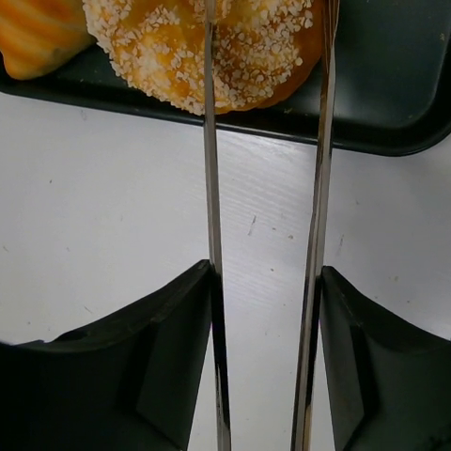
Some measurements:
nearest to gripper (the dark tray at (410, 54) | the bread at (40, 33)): The dark tray.
